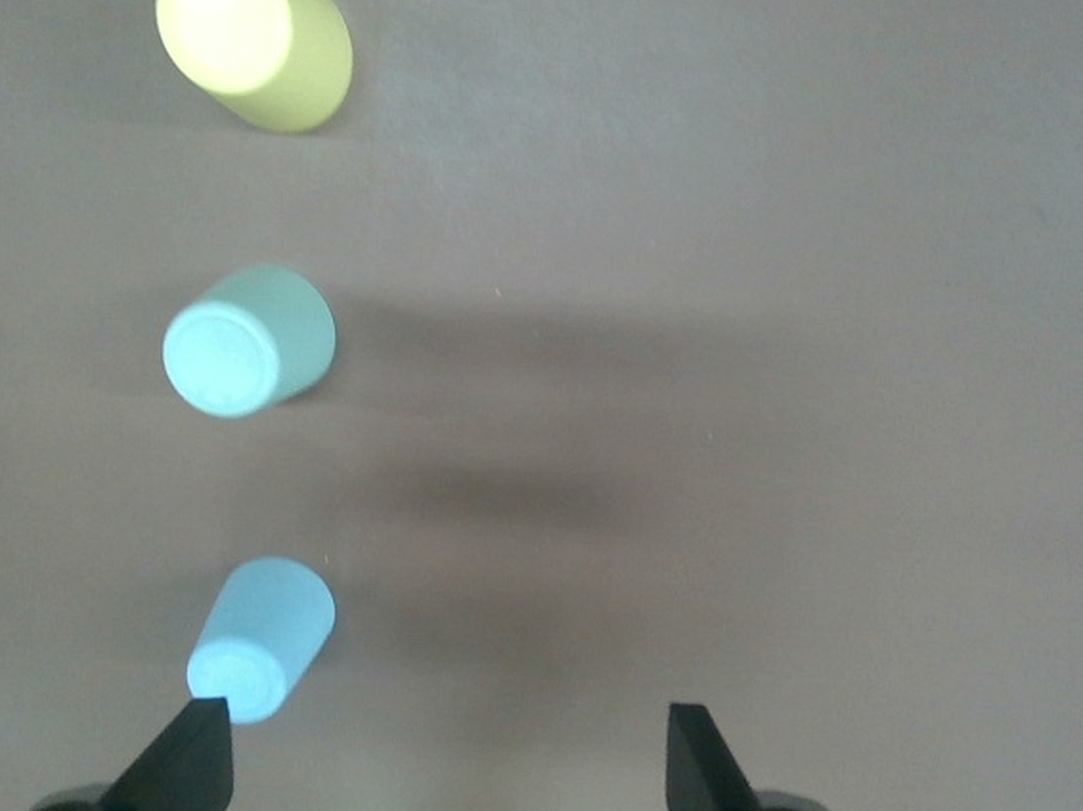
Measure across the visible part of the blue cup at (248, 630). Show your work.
Actual span ≈ 6.6 cm
Endpoints: (213, 608), (307, 667)
Apparent span = √((307 - 213)² + (667 - 608)²) = 111 px
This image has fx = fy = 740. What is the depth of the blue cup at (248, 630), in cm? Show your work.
Depth = focal length × actual span / apparent span = 740 × 6.6 / 111 = 44.0 cm
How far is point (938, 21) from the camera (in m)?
0.377
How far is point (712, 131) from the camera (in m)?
0.395
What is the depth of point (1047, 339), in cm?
43.1
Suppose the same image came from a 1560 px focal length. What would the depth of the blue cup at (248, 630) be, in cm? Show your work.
Depth = focal length × actual span / apparent span = 1560 × 6.6 / 111 = 92.8 cm
